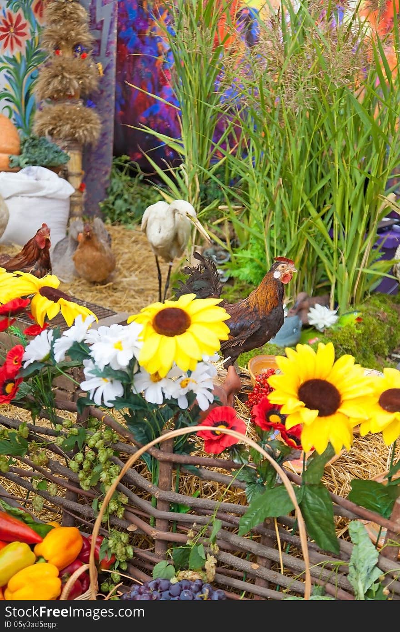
Question: The bell pepper at 35,584 — how wide is it in reality? Use m.
Answer: around 0.06 m

Question: Quick one: depth of the red pepper at 78,582? Use m.
Answer: around 1.61 m

Question: How wide do my fingers need to spread to hold the red pepper at 78,582? Use m.
Answer: around 0.06 m

